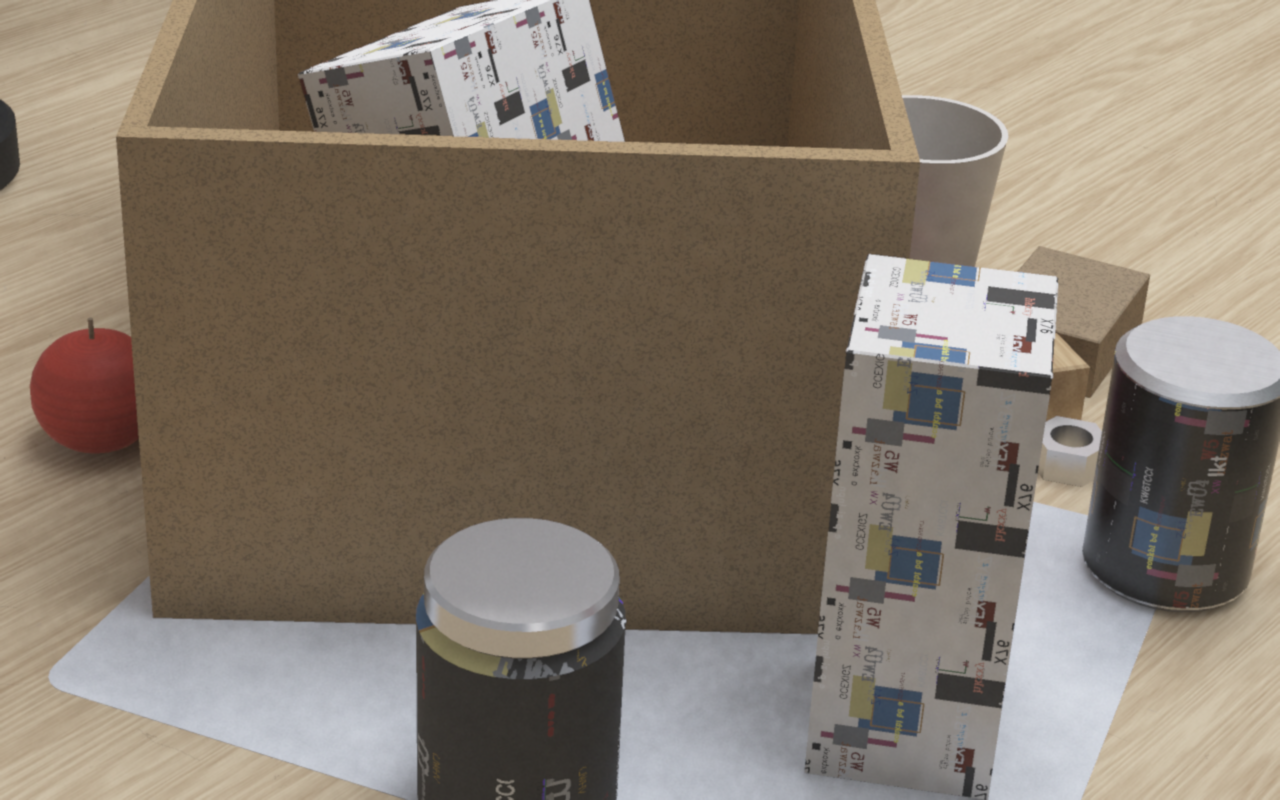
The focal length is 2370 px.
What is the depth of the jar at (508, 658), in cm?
84.7
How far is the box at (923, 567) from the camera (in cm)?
91.8
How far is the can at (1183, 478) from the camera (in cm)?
101.6
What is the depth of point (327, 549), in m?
0.975
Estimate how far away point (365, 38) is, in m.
1.277
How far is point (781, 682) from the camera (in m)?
0.972
